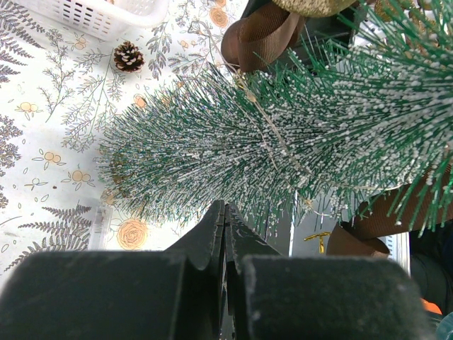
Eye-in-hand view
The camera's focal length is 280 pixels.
Could you figure out which of the pine cone and the basket is farther away? Tell me briefly.

The farther one is the pine cone.

86 mm wide hole, the pine cone pass or not

yes

How far away from the viewer does the tree sit? Tell me briefly.

The tree sits about 143 mm away.

Please determine how far apart the pine cone at (x=129, y=55) and the basket at (x=106, y=14) are. Tell me briefly.

My estimate is 82 mm.

